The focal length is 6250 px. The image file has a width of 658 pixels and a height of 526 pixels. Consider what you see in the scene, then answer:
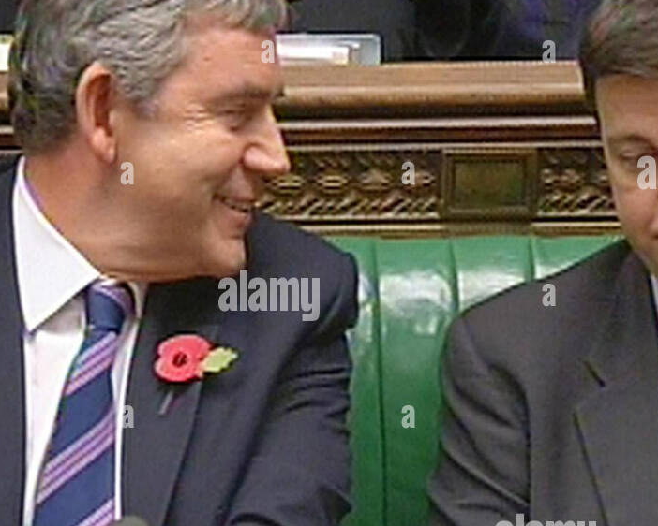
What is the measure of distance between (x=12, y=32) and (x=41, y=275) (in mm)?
1115

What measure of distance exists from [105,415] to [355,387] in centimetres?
47

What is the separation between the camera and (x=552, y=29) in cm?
648

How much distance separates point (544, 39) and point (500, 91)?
65cm

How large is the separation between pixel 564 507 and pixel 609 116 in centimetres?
32

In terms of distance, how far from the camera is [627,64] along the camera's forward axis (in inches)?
199

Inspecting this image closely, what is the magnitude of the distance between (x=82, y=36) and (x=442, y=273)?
0.61 metres

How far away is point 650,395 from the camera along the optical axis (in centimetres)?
518

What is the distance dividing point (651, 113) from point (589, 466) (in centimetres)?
30

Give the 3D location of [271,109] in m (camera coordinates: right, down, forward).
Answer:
(-0.05, -0.14, 5.59)

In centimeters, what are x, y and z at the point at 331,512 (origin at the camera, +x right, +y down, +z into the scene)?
(0, 21, 533)

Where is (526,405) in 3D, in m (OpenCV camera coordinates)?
(0.16, 0.12, 5.22)

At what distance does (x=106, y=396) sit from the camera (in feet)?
17.3

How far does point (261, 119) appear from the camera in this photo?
532 centimetres

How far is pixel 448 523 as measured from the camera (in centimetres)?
522

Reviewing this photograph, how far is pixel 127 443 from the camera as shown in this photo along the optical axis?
522cm

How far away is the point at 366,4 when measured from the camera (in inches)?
259

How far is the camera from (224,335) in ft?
17.5
